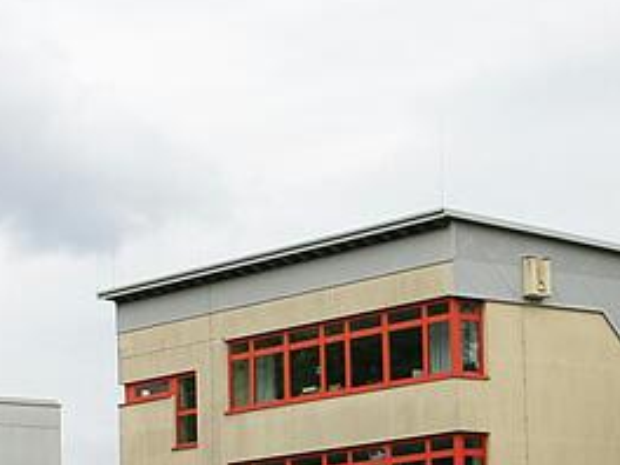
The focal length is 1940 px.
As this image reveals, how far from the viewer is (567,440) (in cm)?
4452

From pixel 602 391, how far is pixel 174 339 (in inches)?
445

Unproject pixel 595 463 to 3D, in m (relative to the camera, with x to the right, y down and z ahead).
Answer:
(6.68, 5.41, 45.04)

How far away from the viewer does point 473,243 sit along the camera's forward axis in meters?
43.8

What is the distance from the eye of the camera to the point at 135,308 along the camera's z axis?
5137 cm

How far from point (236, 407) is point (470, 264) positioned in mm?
7926

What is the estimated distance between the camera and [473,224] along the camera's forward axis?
144 feet

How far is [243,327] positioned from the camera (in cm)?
4789

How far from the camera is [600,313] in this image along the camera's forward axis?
151 ft

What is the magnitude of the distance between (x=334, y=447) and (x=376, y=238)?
5.02 m

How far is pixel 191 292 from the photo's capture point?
4973cm

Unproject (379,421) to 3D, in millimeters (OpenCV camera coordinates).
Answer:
(1586, 4325, 44131)

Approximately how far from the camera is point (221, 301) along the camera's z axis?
1915 inches

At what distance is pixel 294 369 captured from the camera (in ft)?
153

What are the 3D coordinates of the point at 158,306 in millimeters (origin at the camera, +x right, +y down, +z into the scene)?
(-3968, 1940, 50715)

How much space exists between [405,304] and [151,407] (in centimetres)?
930
